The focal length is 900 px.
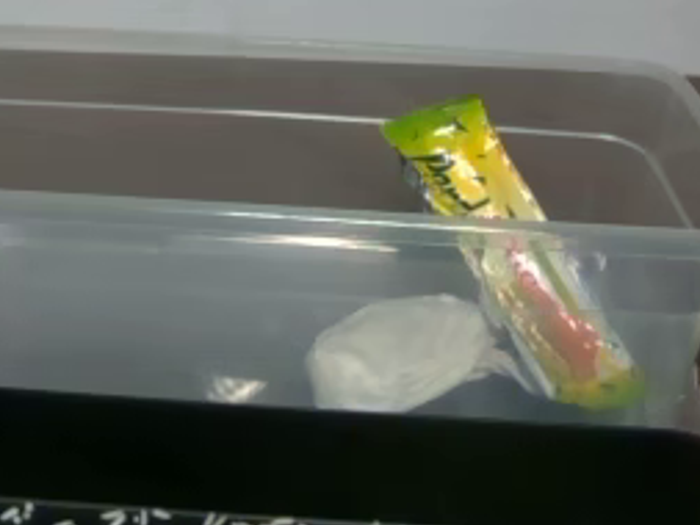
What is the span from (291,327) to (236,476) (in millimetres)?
52

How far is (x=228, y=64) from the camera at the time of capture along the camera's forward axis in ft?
1.22

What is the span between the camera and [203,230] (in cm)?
27.2

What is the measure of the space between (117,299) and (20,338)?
4.4cm

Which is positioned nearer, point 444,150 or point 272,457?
point 272,457

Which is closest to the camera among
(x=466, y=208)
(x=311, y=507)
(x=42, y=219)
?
(x=42, y=219)

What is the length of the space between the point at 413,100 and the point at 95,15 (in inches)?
12.04

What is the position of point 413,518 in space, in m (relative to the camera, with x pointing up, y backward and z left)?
(-0.080, -0.292, -0.019)

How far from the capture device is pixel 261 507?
290 mm

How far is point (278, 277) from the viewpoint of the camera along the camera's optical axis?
0.29 meters

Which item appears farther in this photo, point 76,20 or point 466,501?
point 76,20

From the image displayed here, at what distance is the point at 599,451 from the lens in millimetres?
280

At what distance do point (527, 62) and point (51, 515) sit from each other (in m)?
0.25

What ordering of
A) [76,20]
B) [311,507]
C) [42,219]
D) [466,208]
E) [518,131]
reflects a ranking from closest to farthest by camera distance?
[42,219] < [311,507] < [466,208] < [518,131] < [76,20]

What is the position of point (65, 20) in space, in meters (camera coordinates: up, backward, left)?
(0.165, -0.590, 0.194)

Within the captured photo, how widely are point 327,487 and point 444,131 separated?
13.9cm

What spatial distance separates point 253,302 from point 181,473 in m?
0.06

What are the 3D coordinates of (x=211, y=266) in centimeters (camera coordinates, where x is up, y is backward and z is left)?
(-0.1, -28.4, 4.4)

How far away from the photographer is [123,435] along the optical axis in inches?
10.97

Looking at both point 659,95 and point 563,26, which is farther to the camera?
point 563,26

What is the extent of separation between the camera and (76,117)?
0.38 meters

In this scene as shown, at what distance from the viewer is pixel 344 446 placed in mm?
281

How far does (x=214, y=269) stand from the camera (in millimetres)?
285
